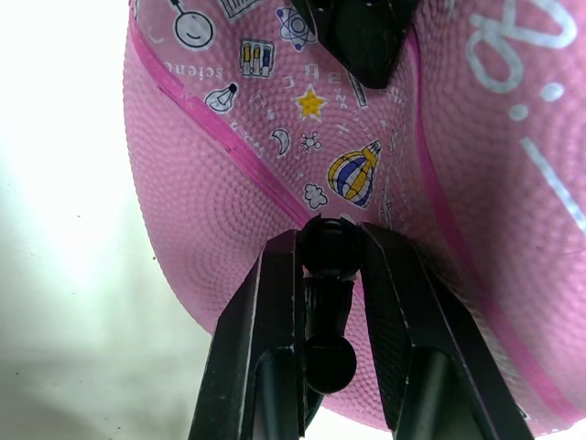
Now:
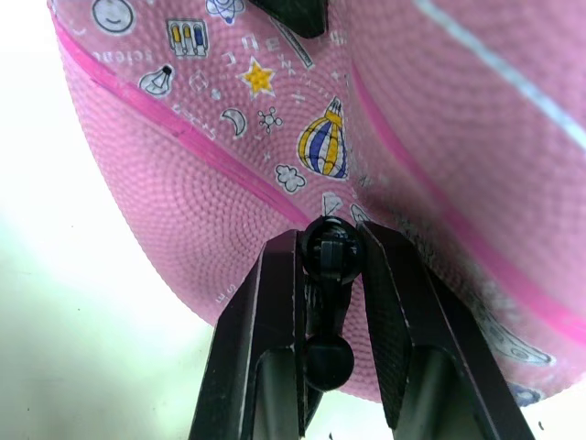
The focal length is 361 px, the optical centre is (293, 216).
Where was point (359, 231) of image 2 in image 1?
on the gripper
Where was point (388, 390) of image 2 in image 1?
on the gripper
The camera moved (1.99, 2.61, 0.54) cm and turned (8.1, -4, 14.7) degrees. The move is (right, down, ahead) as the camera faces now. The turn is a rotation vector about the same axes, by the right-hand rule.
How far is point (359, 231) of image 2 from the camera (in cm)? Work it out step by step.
Same point in image 1: it moves with the camera, so can't triangulate
Depth by eye ~ 9.5 cm
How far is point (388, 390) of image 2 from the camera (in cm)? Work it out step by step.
Same point in image 1: it moves with the camera, so can't triangulate
Depth by eye ~ 7.0 cm
